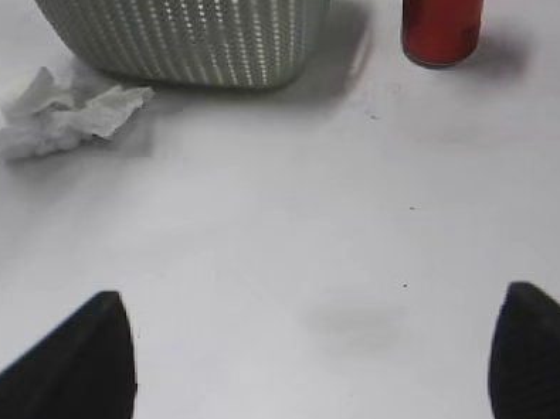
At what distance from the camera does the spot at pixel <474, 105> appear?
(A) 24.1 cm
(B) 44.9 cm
(B) 44.9 cm
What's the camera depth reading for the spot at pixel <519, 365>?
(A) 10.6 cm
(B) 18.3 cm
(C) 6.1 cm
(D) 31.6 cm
(A) 10.6 cm
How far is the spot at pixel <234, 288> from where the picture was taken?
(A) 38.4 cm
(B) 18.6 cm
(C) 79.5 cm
(A) 38.4 cm
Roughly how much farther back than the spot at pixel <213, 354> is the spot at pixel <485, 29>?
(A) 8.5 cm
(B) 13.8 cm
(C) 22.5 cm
(B) 13.8 cm
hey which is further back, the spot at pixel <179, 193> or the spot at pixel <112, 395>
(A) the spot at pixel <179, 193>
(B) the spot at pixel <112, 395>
(A) the spot at pixel <179, 193>
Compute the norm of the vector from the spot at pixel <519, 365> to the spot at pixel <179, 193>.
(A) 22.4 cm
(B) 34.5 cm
(B) 34.5 cm
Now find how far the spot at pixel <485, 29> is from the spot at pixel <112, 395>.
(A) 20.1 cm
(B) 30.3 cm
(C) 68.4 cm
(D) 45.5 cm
(D) 45.5 cm
